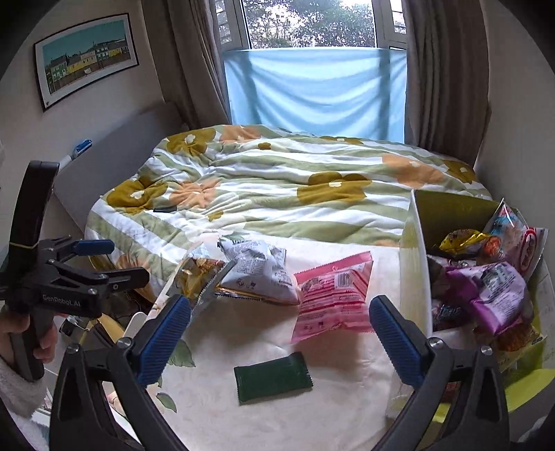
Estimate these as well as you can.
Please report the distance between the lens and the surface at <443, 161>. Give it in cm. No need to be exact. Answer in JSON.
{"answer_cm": 82}
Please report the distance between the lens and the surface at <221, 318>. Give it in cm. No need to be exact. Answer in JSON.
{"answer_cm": 29}
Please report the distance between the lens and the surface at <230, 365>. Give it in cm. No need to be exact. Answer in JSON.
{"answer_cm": 24}
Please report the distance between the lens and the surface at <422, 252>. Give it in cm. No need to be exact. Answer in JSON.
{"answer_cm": 18}
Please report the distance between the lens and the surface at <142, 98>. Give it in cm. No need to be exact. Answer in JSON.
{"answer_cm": 99}
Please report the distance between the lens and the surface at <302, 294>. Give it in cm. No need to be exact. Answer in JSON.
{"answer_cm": 28}
